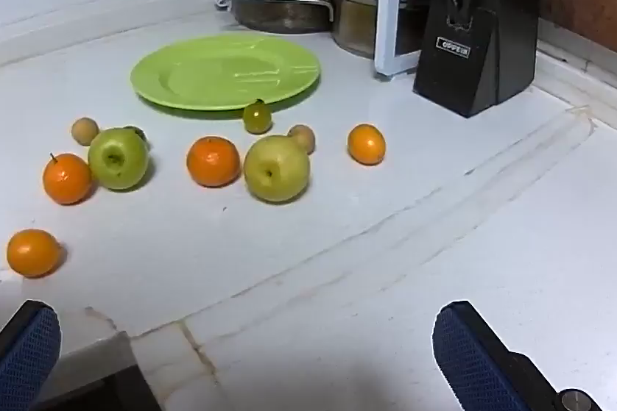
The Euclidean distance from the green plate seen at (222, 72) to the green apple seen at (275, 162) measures 10.1 inches.
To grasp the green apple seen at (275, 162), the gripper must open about 1.9 inches.
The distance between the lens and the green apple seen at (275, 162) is 12.8 inches.
